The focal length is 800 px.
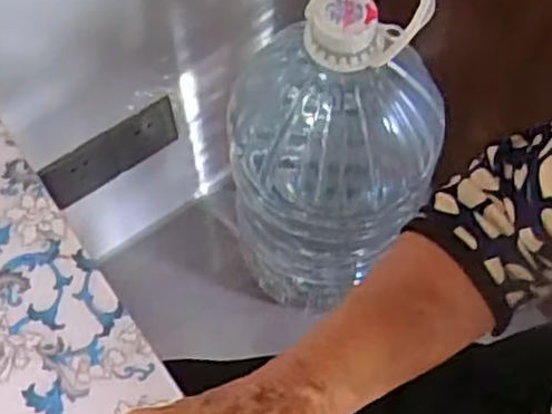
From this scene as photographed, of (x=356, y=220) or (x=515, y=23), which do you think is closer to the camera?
(x=356, y=220)

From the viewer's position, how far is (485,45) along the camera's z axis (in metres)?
1.102

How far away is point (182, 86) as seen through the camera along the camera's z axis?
929 millimetres

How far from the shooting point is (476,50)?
110.5cm

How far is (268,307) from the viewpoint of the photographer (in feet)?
3.455

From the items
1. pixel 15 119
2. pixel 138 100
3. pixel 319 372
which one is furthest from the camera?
pixel 138 100

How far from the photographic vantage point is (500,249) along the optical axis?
14.99 inches

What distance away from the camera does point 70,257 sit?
20.21 inches

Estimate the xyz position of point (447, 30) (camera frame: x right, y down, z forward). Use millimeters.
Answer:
(231, -237, 1068)

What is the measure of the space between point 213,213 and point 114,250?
0.157 meters

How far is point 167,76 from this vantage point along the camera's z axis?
893mm

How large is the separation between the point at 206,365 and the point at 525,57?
0.741 metres

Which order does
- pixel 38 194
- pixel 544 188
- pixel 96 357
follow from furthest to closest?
pixel 38 194, pixel 96 357, pixel 544 188

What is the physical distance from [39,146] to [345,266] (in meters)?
0.353

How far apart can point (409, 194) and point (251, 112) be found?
0.189 metres

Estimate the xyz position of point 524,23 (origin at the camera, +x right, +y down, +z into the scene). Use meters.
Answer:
(0.342, -0.251, 1.091)

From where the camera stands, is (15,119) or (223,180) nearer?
(15,119)

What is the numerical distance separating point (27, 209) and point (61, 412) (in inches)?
5.52

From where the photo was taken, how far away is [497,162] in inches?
15.73

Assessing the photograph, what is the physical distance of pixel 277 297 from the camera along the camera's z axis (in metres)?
1.041

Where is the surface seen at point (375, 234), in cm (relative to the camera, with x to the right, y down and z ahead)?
(10.7, 3.0, 85.5)

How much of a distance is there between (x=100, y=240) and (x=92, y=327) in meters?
0.576

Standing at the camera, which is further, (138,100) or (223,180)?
(223,180)
